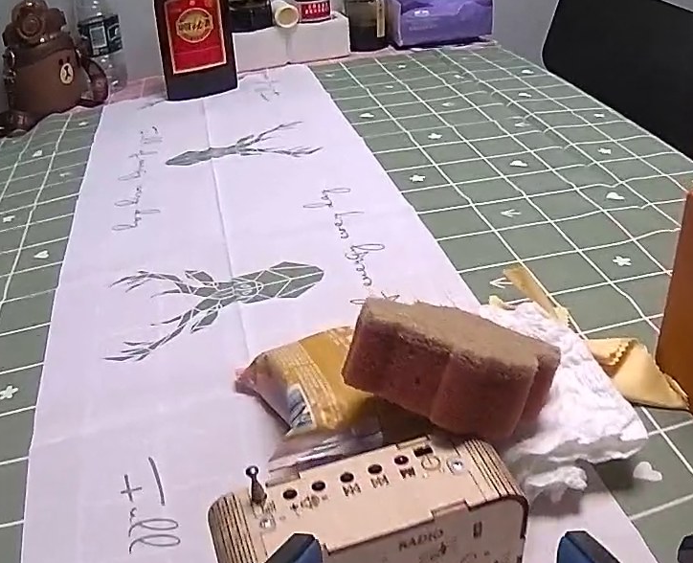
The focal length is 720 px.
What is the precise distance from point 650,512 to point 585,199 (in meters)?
0.343

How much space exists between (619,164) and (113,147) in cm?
55.8

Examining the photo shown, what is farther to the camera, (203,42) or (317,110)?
(203,42)

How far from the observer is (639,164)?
0.652 m

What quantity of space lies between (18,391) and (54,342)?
0.052 m

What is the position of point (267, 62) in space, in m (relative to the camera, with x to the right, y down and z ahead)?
(-0.121, -0.322, 1.016)

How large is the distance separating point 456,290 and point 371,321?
0.219 m

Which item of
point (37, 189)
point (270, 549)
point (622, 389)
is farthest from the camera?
point (37, 189)

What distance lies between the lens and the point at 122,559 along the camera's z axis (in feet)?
1.044

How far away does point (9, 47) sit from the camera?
3.004 feet

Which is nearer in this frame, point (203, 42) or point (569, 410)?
point (569, 410)

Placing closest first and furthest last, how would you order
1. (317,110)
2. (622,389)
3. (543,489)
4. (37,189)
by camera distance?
(543,489), (622,389), (37,189), (317,110)

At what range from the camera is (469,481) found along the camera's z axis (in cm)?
24.8

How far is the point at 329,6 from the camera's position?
104.1cm

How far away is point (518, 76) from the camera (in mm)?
908

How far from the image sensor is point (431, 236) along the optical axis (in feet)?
1.817

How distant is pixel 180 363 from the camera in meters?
0.445

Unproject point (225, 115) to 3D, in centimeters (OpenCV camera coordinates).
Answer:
(-15.0, -20.5, 85.5)

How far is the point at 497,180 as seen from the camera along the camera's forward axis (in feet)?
2.086

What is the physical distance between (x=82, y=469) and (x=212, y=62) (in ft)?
2.215

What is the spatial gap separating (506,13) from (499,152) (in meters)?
0.583

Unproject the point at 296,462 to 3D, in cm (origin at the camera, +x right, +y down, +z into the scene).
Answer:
(-2.3, 7.9, 30.9)

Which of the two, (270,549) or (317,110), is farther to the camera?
(317,110)
